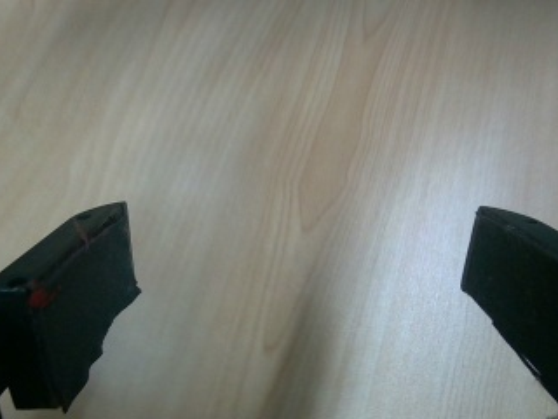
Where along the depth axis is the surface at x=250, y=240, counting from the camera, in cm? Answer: 18.5 cm
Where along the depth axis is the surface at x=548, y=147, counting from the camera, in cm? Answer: 20.3 cm
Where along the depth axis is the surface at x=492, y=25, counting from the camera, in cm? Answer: 23.2 cm
